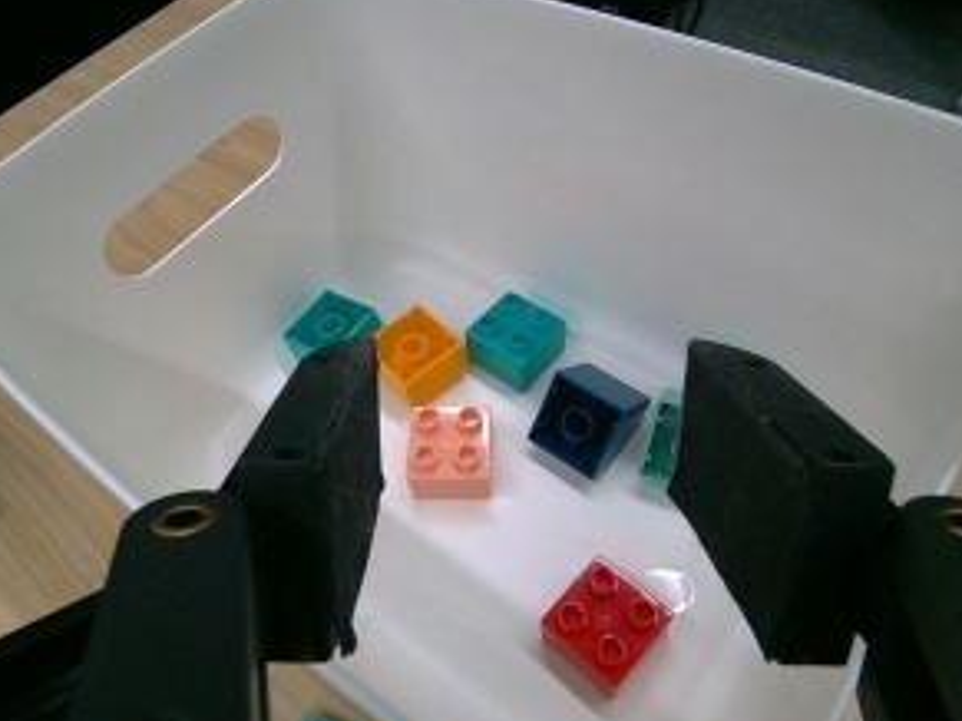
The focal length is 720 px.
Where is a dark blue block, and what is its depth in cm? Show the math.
Location: (593, 408)
Endpoints: (562, 457), (611, 375)
Size in the image = sqrt((611 - 562)**2 + (457 - 375)**2) = 96 px
Actual size ~ 3.8 cm
Distance from the camera = focal length * actual size / size in the image = 720 * 3.8 / 96 = 28.5 cm
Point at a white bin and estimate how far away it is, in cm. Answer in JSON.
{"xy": [547, 150], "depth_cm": 26.1}
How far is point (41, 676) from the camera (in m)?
0.06
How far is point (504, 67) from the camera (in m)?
0.24
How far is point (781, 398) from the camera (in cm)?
8.6
